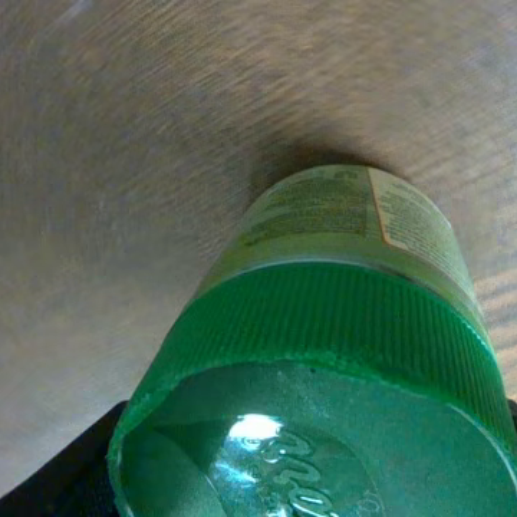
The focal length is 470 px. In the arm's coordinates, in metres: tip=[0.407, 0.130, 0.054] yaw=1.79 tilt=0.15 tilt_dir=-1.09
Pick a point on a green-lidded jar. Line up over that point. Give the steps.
Green-lidded jar: pixel (318, 410)
Spot straight below the gripper: (338, 281)
Offset right in the image ≈ 0.005 m, ignoring height (the point only appears left of the landing spot because of the viewpoint)
Offset up in the image ≈ 0.027 m, ignoring height (the point only appears below the landing spot because of the viewpoint)
Image right, in the arm's axes = (cos(yaw), sin(yaw)) = (cos(1.79), sin(1.79)) = (-0.217, 0.976)
Image up, in the arm's axes = (-sin(yaw), cos(yaw)) = (-0.976, -0.217)
Move = offset right × image right + offset up × image up = 0.005 × (-0.217, 0.976) + 0.027 × (-0.976, -0.217) = (-0.027, -0.001) m
Goal = tip + move = (0.407, 0.130) + (-0.027, -0.001) = (0.380, 0.129) m
Distance to move = √((-0.027)² + (-0.001)²) = 0.027 m
Lined up already (within 0.02 m)? 0.027 ≥ 0.02, so no
